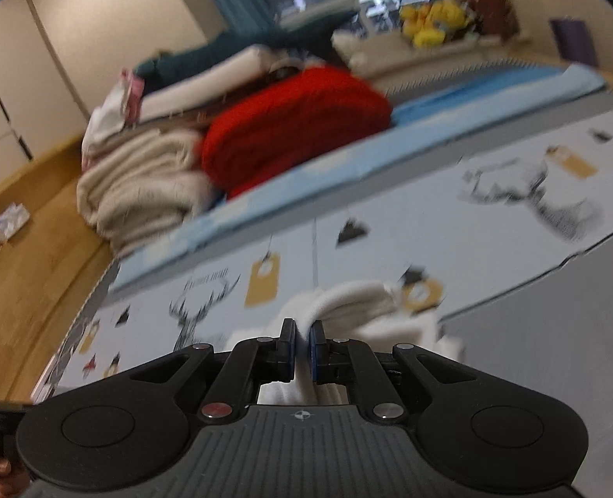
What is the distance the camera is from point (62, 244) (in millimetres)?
843

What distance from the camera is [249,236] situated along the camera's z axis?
66.8cm

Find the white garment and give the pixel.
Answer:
[302, 347]

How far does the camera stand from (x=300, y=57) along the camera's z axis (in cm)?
81.0

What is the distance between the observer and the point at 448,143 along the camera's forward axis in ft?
1.899

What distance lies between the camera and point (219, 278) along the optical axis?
0.579 meters

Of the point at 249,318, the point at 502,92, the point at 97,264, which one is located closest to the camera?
the point at 249,318

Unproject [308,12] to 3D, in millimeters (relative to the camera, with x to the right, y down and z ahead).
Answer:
(19, -1644, 1533)

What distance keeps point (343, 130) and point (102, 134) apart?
2.745ft

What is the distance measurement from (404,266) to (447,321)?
0.110 m

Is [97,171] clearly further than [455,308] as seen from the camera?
Yes

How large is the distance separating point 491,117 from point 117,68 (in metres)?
1.605

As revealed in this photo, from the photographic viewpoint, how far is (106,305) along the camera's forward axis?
0.775 metres

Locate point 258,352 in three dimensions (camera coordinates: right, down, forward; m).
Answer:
(-0.016, 0.034, 0.092)

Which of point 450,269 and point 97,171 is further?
point 97,171

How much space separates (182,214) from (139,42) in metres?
0.983

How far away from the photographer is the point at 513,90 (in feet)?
1.896

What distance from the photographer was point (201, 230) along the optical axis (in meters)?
0.779
